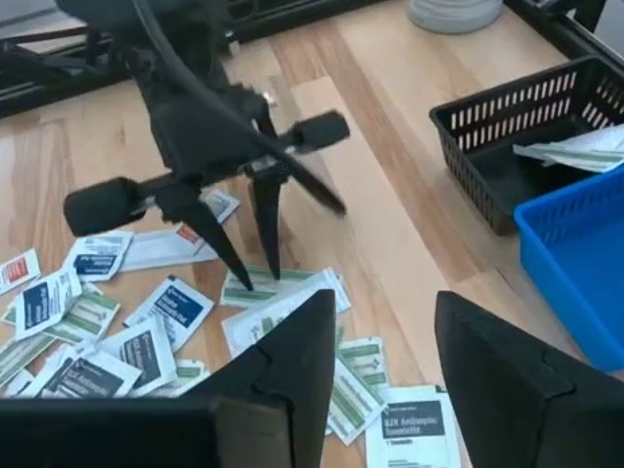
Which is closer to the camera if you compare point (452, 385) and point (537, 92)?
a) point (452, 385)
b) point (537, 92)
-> a)
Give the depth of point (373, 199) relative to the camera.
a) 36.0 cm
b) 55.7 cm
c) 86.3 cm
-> a)
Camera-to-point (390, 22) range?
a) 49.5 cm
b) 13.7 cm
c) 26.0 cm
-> a)
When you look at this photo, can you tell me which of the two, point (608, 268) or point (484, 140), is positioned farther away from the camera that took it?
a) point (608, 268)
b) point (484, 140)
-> b)
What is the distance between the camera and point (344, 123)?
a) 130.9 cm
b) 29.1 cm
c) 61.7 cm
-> b)
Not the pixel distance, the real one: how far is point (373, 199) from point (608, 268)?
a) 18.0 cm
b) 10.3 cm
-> a)
